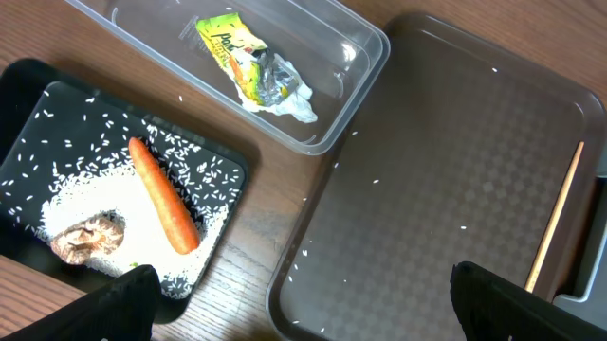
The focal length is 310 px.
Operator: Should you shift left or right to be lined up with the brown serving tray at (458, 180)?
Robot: right
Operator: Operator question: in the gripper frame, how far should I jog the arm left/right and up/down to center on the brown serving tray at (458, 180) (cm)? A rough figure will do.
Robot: right by 18 cm and down by 10 cm
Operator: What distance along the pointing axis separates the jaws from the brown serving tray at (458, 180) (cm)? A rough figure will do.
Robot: 25 cm
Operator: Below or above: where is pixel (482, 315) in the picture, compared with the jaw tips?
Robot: below
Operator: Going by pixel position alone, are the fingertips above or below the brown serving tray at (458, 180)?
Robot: below
